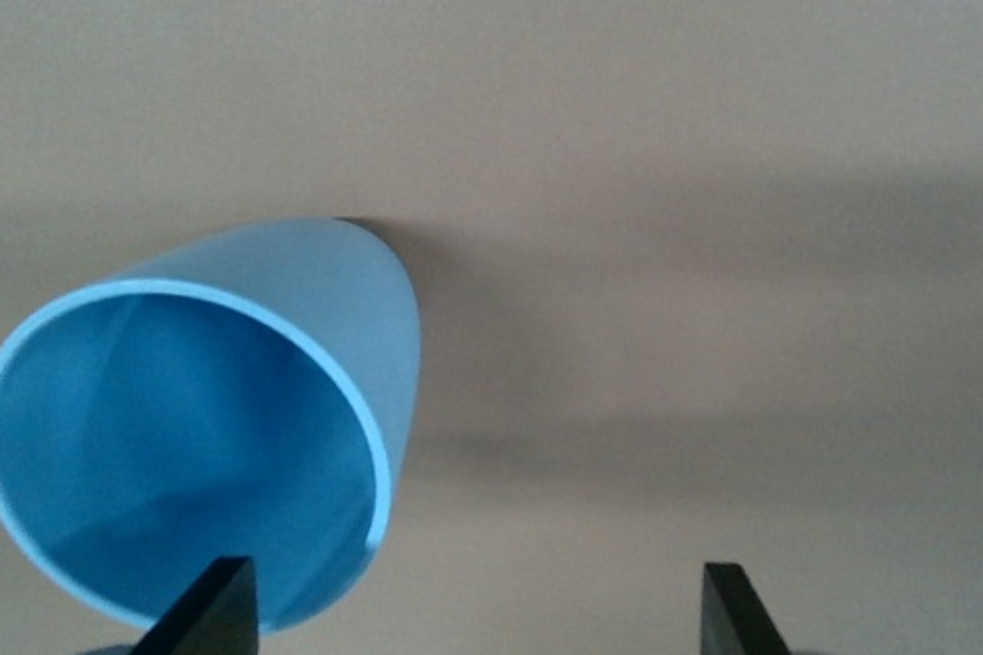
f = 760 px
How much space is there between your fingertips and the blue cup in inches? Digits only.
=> 3.8
